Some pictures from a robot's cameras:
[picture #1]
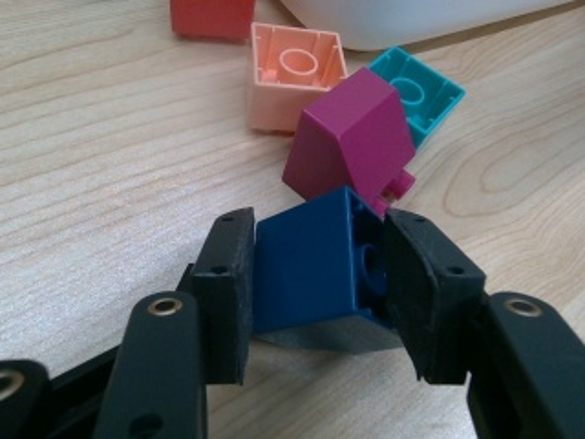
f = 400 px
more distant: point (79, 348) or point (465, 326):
point (79, 348)
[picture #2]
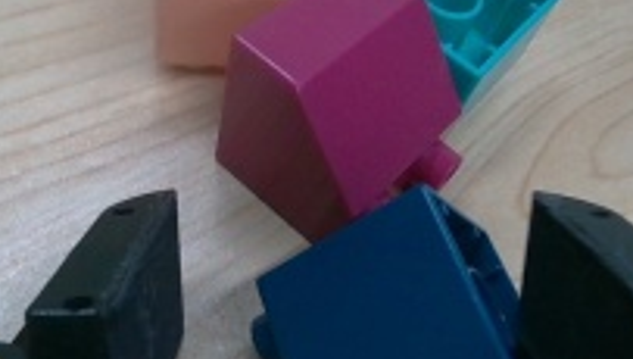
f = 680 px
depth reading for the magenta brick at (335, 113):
101 millimetres
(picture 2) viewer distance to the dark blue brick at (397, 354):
85 millimetres
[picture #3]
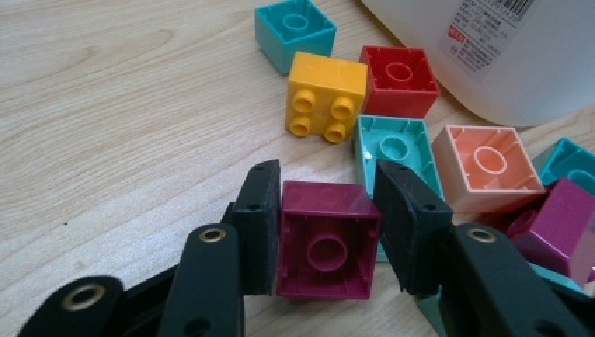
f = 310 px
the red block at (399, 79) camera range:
152 millimetres
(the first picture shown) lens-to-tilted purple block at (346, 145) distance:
108 millimetres
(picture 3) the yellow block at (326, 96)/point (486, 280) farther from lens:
the yellow block at (326, 96)
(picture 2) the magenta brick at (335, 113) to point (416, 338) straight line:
35 millimetres
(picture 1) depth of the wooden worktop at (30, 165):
118 millimetres
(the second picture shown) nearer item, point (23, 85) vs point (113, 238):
point (113, 238)
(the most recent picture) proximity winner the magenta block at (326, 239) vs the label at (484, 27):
the magenta block
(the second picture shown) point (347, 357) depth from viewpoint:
88 millimetres
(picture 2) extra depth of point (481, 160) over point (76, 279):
66 millimetres
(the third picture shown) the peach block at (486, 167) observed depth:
128 millimetres
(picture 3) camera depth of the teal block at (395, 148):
138 millimetres
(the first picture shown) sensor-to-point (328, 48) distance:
144 millimetres
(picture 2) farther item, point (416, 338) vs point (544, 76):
point (544, 76)
